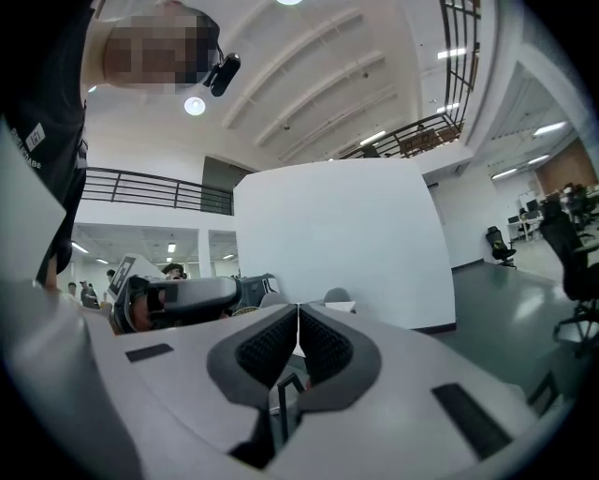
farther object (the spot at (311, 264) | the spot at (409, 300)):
spot at (311, 264)
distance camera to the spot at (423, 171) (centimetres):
210
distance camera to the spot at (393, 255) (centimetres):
142
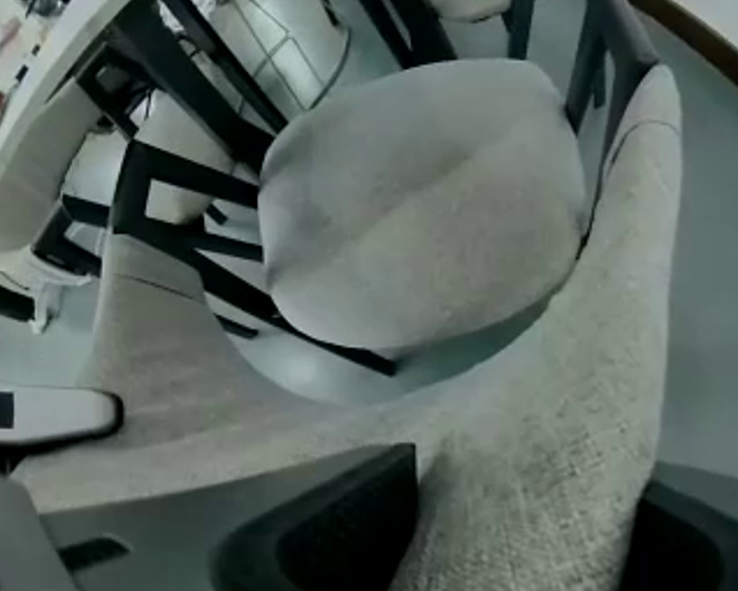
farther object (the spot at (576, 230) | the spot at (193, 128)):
spot at (193, 128)
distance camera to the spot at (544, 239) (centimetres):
30
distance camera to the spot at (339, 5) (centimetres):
127
